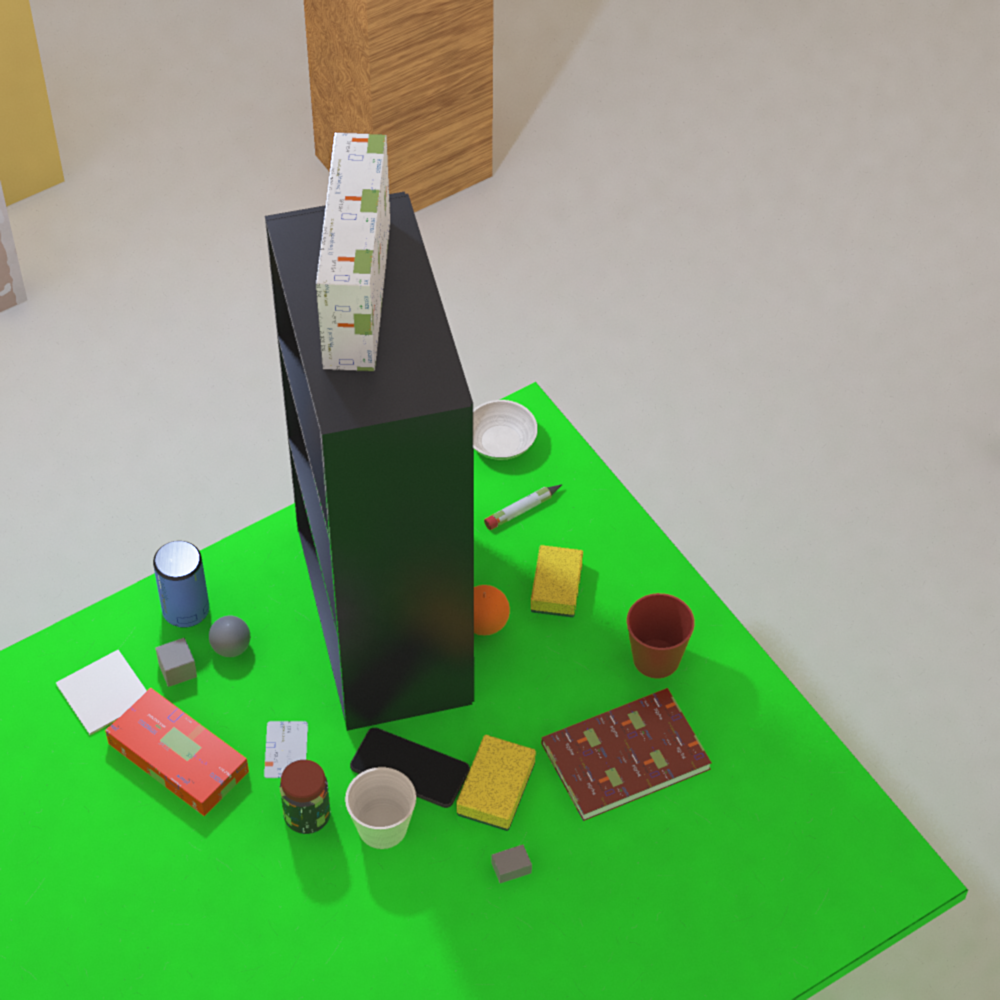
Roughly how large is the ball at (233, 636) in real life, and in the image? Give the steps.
Real size: about 5.5 cm
Edges: (209, 636), (250, 636)
Size in pixels = 250 - 209 = 41 px
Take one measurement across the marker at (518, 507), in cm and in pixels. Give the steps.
Real size: about 13.0 cm
Edges: (485, 525), (561, 485)
Size in pixels = sqrt((561 - 485)^2 + (525 - 485)^2) = 86 px
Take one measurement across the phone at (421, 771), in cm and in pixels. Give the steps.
Real size: about 14.9 cm
Edges: (359, 747), (461, 787)
Size in pixels = sqrt((461 - 359)^2 + (787 - 747)^2) = 110 px
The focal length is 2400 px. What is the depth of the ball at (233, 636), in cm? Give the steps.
Distance from the camera = focal length * real size / size in pixels = 2400 * 5.5 / 41 = 322.0 cm
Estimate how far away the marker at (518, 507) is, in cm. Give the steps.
Distance from the camera = focal length * real size / size in pixels = 2400 * 13.0 / 86 = 362.8 cm
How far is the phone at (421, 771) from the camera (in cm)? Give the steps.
Distance from the camera = focal length * real size / size in pixels = 2400 * 14.9 / 110 = 325.1 cm
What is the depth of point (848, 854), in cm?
311.3
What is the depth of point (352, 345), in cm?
272.3
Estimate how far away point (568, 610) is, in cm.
331.6
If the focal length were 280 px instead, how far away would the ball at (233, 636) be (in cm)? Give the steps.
Distance from the camera = focal length * real size / size in pixels = 280 * 5.5 / 41 = 37.6 cm
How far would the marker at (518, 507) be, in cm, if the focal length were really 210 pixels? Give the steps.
Distance from the camera = focal length * real size / size in pixels = 210 * 13.0 / 86 = 31.7 cm
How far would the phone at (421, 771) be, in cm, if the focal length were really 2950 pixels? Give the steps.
Distance from the camera = focal length * real size / size in pixels = 2950 * 14.9 / 110 = 399.6 cm
